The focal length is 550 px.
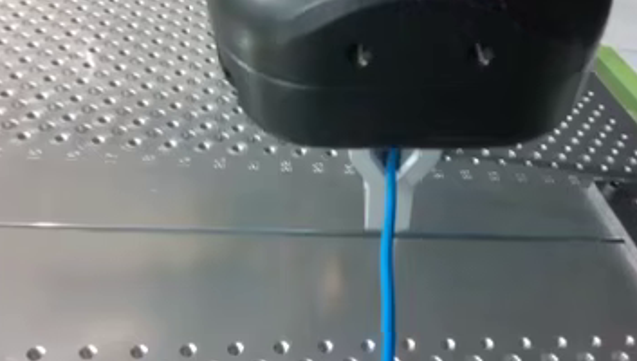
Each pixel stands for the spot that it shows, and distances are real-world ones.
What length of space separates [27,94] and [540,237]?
32.6cm

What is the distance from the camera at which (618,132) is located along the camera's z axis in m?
0.427

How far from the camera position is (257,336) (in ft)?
0.813

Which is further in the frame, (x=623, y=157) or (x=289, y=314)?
(x=623, y=157)

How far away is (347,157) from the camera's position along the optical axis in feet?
1.160

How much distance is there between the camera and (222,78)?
39.9 cm

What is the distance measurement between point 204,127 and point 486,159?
191mm

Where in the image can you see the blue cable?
[388, 273]

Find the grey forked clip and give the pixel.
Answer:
[374,199]

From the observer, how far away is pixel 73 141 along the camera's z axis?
327 mm

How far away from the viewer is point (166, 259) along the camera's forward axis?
0.896ft

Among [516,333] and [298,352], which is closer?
[298,352]

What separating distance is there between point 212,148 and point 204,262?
0.295 ft

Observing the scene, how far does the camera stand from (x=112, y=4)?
0.454 meters

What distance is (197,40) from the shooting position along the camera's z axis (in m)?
0.438

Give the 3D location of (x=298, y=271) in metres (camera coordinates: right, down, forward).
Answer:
(-0.010, 0.046, 0.279)

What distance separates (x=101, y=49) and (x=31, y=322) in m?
0.227

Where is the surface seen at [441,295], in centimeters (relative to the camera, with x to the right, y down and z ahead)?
(6.4, 5.9, 28.0)

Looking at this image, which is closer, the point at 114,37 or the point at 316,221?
the point at 316,221
